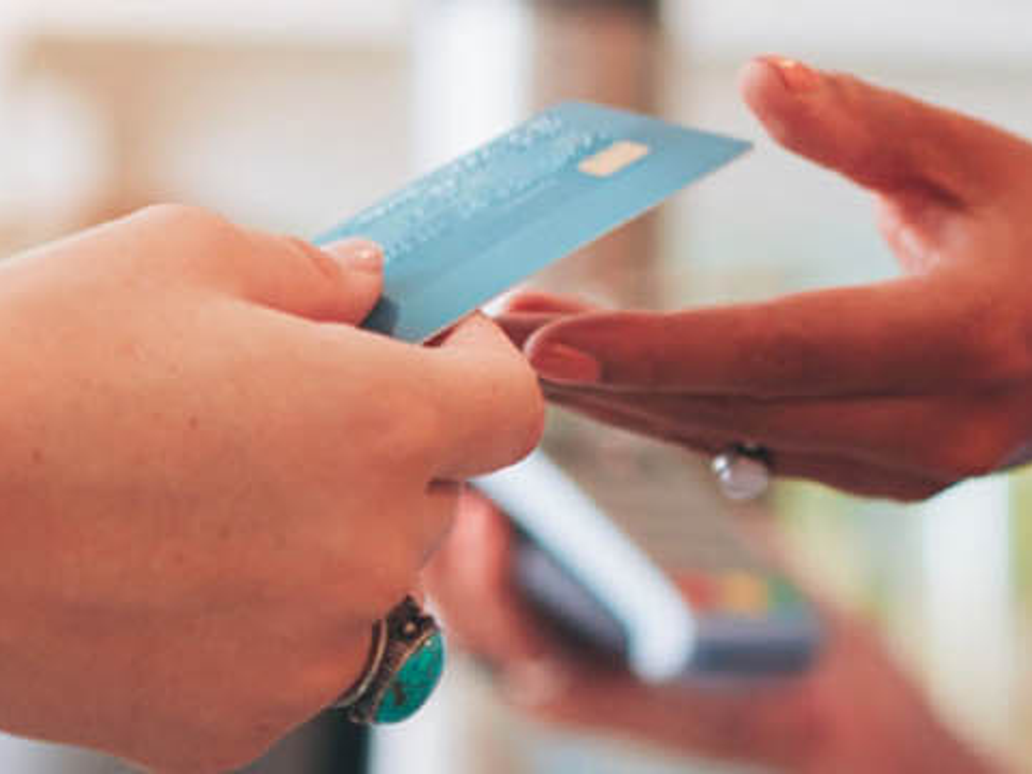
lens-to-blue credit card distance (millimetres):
456
